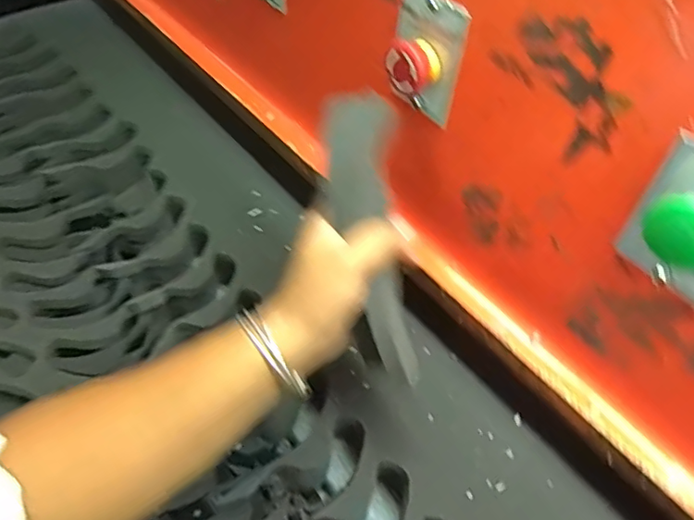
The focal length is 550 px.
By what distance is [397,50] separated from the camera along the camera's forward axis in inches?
15.23

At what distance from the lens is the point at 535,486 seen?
0.45 meters

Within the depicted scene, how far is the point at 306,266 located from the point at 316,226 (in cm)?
3.0

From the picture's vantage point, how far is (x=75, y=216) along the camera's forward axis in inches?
24.44

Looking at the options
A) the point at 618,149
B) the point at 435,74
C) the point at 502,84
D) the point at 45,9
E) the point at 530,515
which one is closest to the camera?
the point at 618,149

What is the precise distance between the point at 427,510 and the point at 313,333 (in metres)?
0.18

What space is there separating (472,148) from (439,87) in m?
0.05

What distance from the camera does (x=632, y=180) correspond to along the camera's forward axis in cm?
31.4

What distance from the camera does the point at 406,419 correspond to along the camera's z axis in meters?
0.48

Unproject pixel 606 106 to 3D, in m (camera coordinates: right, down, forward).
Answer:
(0.148, -0.088, 0.305)

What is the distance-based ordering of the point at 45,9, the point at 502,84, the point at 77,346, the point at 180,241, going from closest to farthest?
the point at 502,84
the point at 77,346
the point at 180,241
the point at 45,9

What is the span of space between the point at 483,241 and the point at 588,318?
9.7 centimetres

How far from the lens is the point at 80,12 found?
0.86 m

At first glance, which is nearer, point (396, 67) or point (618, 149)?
point (618, 149)

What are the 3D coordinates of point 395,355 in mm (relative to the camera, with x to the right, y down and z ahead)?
(33, 64, 376)

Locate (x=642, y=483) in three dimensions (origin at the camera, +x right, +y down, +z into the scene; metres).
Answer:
(0.210, 0.158, 0.394)

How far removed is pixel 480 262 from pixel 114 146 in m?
0.48

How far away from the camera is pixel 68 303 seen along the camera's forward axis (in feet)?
1.80

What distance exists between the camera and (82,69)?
2.488ft

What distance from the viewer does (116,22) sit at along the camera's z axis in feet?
2.87

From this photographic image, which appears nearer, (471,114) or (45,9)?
(471,114)

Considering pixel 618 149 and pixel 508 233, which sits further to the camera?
pixel 508 233

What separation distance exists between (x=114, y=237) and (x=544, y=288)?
444mm
